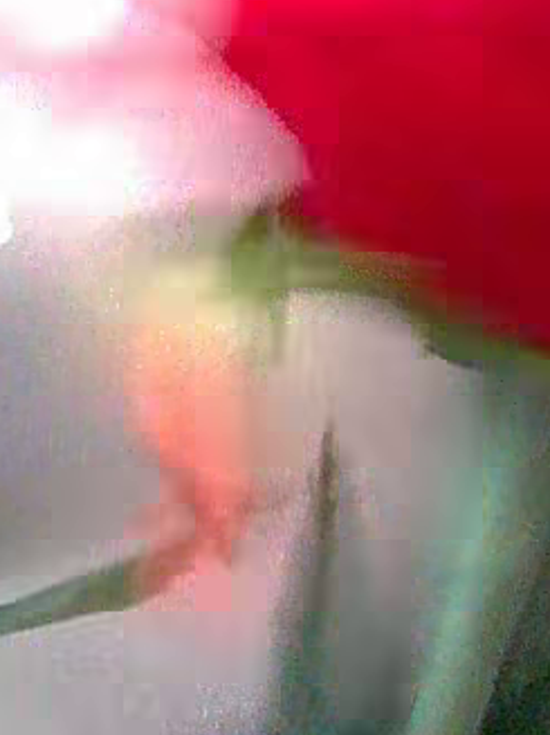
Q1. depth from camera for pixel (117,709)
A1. 11.0 centimeters

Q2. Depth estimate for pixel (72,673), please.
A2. 11.1 centimeters

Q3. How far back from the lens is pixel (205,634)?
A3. 11.1 centimeters

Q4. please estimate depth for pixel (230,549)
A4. 11.1 centimeters

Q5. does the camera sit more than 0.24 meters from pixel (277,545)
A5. no

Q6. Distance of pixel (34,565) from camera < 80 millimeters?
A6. no

